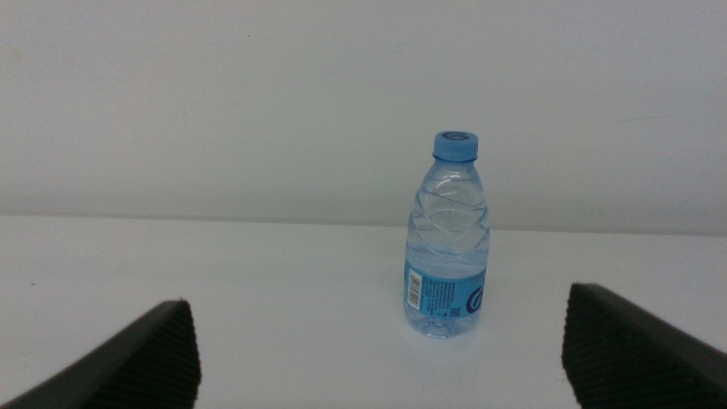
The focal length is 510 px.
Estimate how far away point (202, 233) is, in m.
0.597
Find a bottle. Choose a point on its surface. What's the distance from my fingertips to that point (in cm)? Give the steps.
Where the fingertips would meet: at (387, 345), depth ≈ 11.9 cm
Bottle: at (451, 241), depth ≈ 36.9 cm
Forward = object depth − fingertip depth = 36.9 − 11.9 = 25.0 cm
Right of the fingertips ≈ 6.2 cm
Down from the fingertips ≈ -0.7 cm
Straight-line distance = √(forward² + right² + down²) = √(25.0² + 6.2² + (-0.7)²) = 25.8 cm
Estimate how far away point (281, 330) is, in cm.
44.1
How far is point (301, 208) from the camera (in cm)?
66.8
